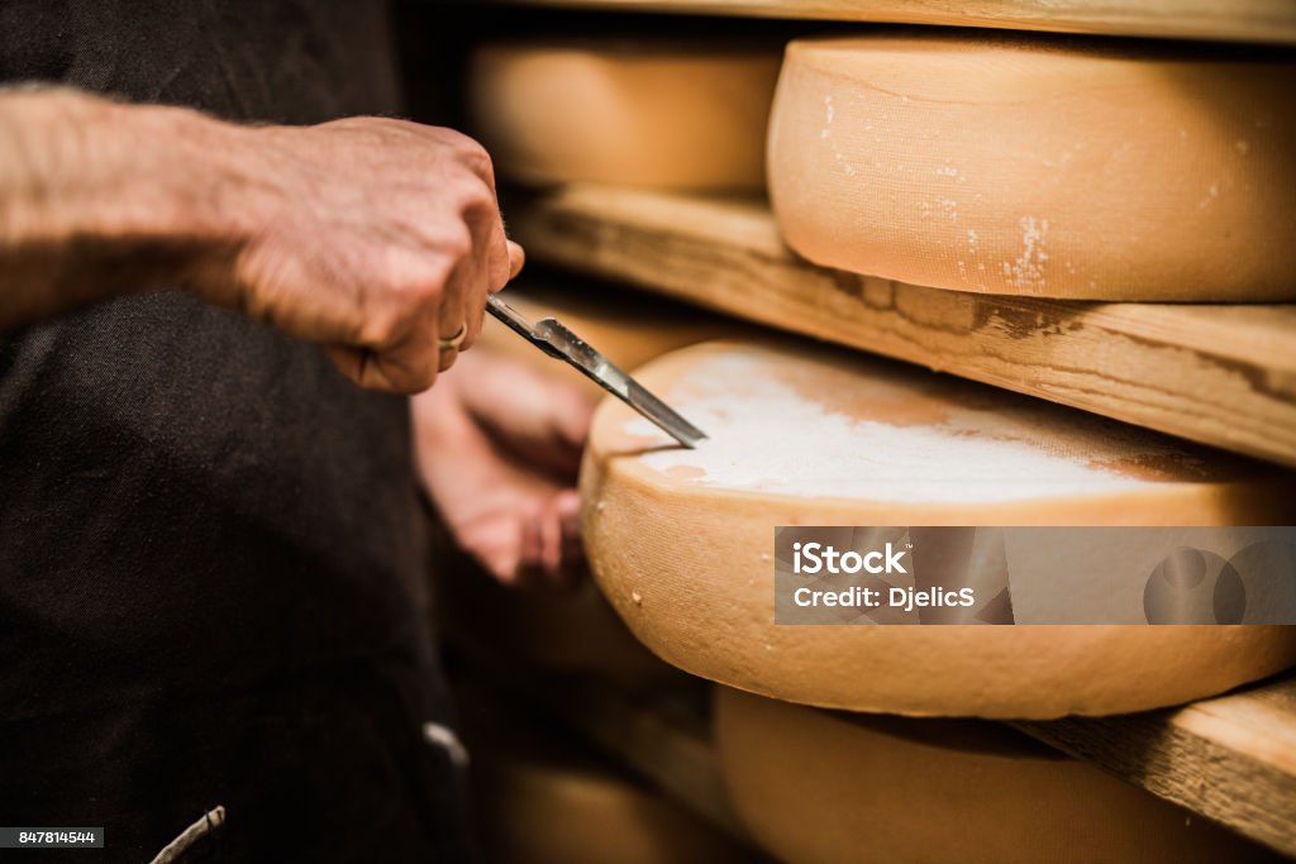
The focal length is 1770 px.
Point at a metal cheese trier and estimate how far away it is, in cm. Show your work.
Pixel: (595, 368)
Edge pixels: (491, 299), (701, 438)
Apparent size = √((701 - 491)² + (438 - 299)²) = 252 px
True size ≈ 10.0 cm
Depth = focal length · true size / apparent size = 1770 · 10.0 / 252 = 70.2 cm
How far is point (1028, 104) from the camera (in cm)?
64.8
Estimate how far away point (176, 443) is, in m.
0.74
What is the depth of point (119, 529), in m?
0.73
